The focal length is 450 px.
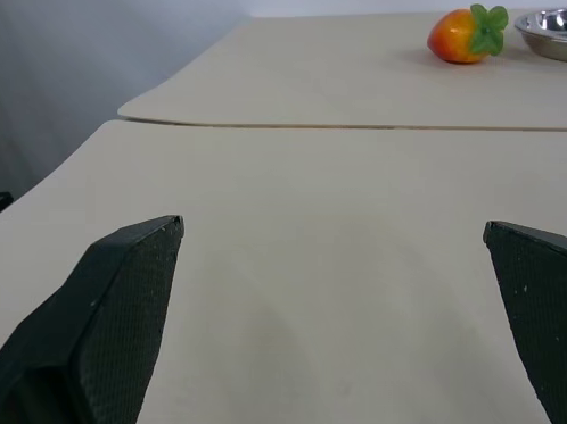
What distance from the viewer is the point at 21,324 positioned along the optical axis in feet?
0.21

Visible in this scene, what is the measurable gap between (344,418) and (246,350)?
45mm

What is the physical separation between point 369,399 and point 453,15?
0.40m

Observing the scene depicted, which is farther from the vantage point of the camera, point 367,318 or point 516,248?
point 367,318

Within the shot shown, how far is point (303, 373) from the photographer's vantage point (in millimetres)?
164

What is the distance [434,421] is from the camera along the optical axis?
0.454ft

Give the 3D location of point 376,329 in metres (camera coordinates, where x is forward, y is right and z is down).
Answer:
(0.176, 0.037, 0.046)

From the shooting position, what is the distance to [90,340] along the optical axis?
0.06m

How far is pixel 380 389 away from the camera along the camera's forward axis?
0.505ft

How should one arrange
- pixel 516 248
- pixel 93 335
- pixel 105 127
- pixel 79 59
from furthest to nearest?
pixel 79 59 → pixel 105 127 → pixel 516 248 → pixel 93 335

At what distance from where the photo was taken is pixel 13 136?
2.915 ft

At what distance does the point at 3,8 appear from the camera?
0.81m

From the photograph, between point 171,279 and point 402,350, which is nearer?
point 171,279

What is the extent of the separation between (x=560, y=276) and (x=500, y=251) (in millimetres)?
22

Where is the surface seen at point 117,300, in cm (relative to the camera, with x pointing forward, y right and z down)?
(7.0, -2.5, 1.4)

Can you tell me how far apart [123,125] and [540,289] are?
14.81 inches

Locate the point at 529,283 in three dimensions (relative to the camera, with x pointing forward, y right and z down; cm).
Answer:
(8.3, 4.7, 1.4)

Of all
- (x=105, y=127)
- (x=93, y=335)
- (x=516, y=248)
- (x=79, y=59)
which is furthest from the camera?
(x=79, y=59)

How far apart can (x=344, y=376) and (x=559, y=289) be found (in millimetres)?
102

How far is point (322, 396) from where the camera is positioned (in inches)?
6.10

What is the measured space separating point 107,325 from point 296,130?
1.002ft

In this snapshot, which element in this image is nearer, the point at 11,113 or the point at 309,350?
the point at 309,350

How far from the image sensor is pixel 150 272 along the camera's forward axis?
0.09m
